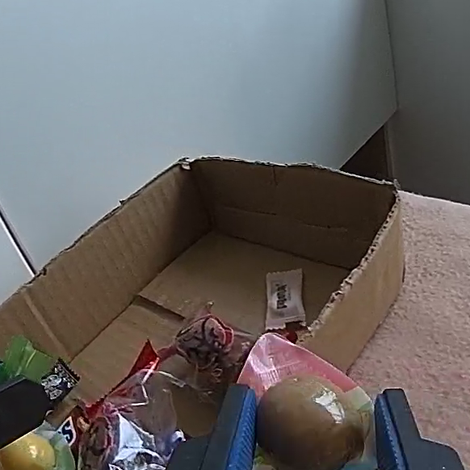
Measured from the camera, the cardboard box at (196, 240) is 352 mm away.
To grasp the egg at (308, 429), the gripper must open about 22 mm.
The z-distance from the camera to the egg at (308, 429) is 112 mm.
